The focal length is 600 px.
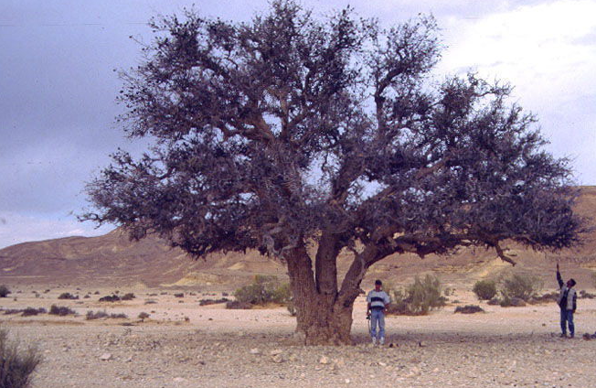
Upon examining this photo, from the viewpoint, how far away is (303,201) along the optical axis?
531 inches

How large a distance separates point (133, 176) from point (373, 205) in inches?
231

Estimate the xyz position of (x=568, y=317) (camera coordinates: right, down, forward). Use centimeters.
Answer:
(826, 376, 1821)

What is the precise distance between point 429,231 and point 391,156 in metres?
2.07

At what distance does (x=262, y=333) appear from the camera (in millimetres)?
20779

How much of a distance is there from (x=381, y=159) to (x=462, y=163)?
2.24 metres

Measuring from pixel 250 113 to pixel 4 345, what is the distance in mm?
8376

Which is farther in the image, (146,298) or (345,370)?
(146,298)

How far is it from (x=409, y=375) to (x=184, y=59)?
30.2 feet

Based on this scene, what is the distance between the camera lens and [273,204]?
14089mm

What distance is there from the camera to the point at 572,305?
58.8ft

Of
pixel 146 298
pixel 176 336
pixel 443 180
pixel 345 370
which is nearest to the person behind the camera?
pixel 345 370

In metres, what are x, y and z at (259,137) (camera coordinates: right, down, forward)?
(-1.02, -1.48, 15.89)

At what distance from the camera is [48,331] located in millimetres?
20891

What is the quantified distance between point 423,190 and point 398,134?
1934mm

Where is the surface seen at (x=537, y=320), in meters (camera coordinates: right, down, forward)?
(10.94, 5.77, 27.20)

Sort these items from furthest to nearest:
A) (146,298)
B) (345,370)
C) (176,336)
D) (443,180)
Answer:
(146,298) > (176,336) > (443,180) > (345,370)

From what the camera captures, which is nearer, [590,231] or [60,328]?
[590,231]

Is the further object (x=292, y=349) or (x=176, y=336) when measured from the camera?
(x=176, y=336)

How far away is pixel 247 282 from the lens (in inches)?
2832

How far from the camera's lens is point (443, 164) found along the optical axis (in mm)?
15437

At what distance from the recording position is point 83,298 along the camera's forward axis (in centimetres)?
4836

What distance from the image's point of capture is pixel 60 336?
62.6 feet
